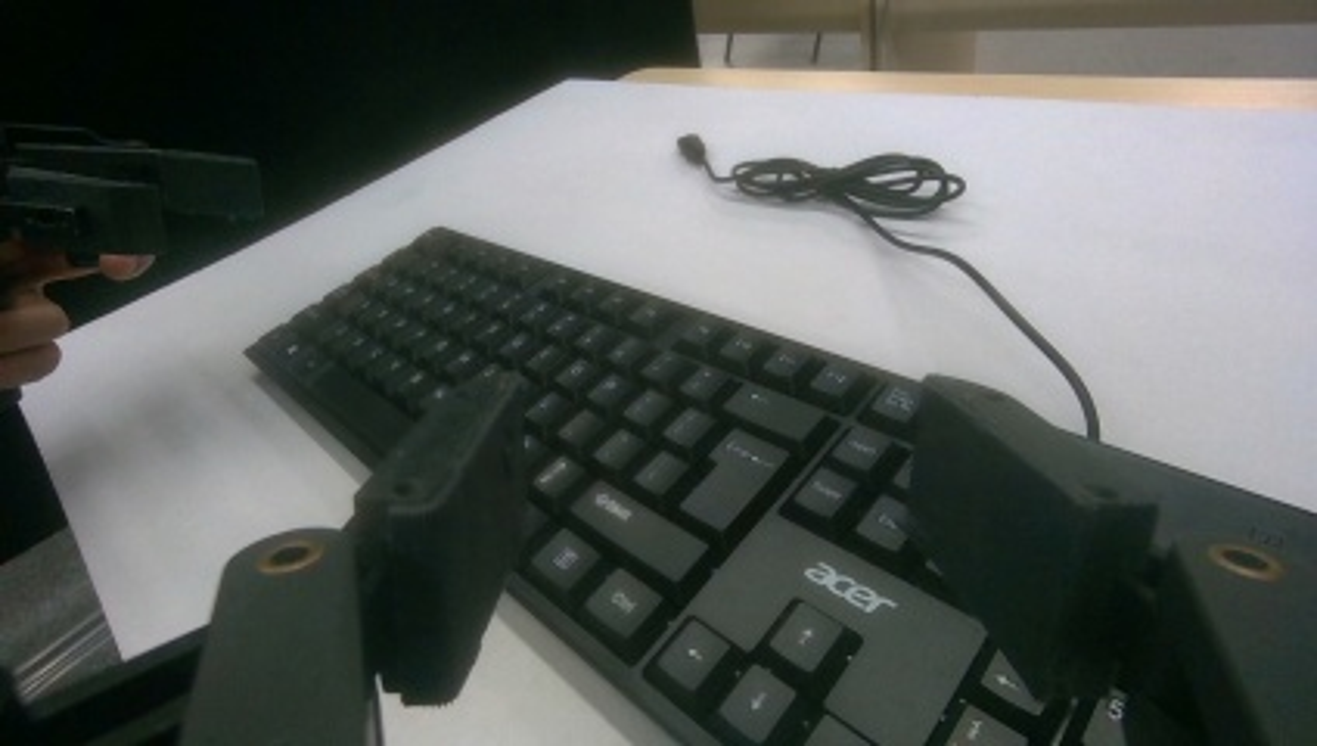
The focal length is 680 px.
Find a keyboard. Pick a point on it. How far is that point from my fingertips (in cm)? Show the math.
Where the fingertips would meet: at (710, 412), depth: about 11.2 cm
Keyboard: at (725, 570), depth: about 17.9 cm
Ahead = object depth - fingertip depth = 17.9 - 11.2 = 6.7 cm
Right of the fingertips: about 0.9 cm
Down from the fingertips: about 4.6 cm
Distance = sqrt(ahead^2 + right^2 + down^2) = sqrt(6.7^2 + 0.9^2 + 4.6^2) = 8.2 cm
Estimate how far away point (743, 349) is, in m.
0.240
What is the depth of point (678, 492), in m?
0.201
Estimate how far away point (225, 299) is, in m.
0.439
